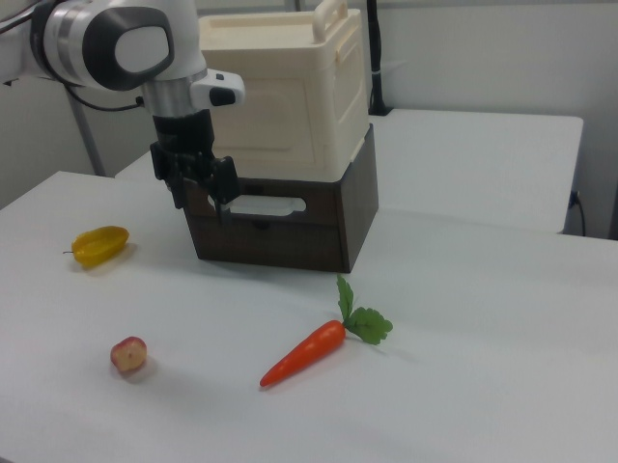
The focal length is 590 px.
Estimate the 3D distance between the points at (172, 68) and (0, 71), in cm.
18.7
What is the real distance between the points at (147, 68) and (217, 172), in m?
0.17
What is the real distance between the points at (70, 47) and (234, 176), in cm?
25.9
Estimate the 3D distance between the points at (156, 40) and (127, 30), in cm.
3.8
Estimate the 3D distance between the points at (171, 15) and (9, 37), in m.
0.18
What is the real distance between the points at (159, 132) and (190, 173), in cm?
6.8
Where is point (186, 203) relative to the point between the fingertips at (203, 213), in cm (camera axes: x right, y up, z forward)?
-3.0, 1.7, 2.7
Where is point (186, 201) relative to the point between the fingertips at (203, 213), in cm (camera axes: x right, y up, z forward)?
-3.0, 2.0, 2.6
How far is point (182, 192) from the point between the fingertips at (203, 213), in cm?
4.9
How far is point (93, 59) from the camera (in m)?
0.62
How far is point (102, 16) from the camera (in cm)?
61.8
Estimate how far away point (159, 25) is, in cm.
65.3
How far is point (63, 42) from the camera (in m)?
0.63
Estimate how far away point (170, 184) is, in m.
0.86
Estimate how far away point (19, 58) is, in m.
0.67
